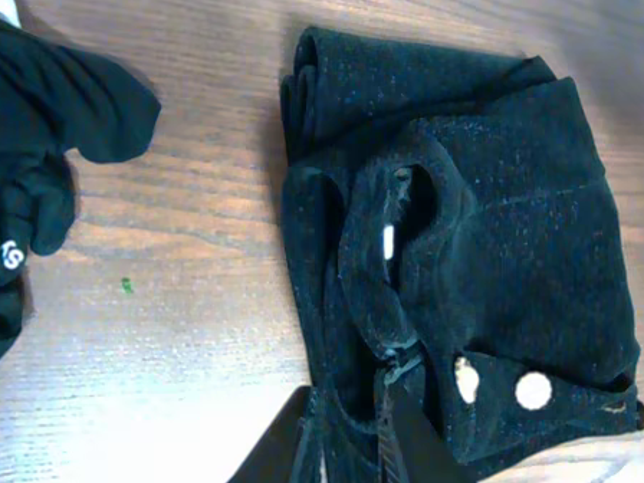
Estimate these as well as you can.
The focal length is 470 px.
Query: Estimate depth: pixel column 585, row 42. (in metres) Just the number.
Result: 0.420
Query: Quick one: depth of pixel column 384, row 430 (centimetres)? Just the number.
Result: 7.3
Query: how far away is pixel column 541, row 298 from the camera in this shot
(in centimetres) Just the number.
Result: 31.1
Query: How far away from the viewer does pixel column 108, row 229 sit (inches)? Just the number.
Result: 11.0
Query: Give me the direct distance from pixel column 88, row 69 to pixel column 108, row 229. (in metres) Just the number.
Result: 0.090
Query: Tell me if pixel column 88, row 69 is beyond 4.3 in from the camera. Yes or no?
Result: yes
